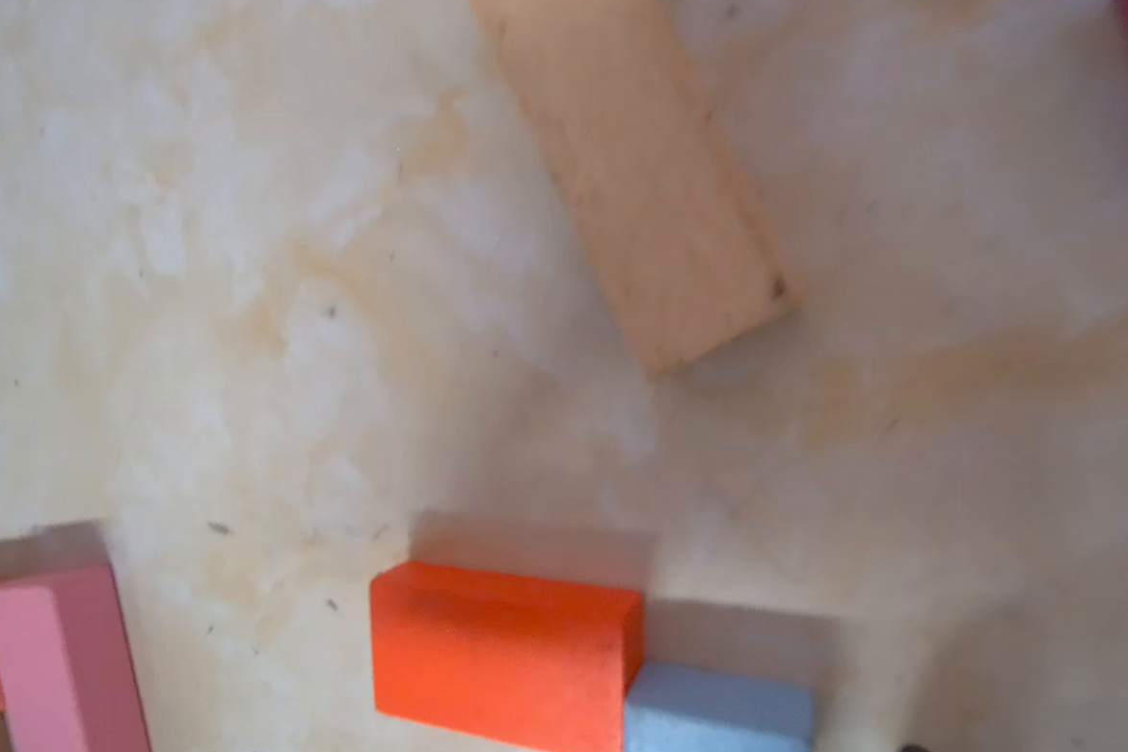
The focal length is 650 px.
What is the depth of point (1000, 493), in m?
0.10
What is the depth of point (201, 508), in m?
0.15
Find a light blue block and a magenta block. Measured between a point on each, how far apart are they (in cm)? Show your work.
Light blue block: pixel (719, 734), depth ~ 9.9 cm
Magenta block: pixel (57, 625), depth ~ 15.4 cm
Gap in the image plane ~ 14.4 cm
Depth gap = 15.4 - 9.9 = 5.5 cm
Total distance = sqrt(gap in the image plane**2 + depth gap**2) = sqrt(14.4**2 + 5.5**2) = 15.4 cm
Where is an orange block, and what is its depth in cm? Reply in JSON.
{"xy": [507, 657], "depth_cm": 11.3}
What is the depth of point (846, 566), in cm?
10.3
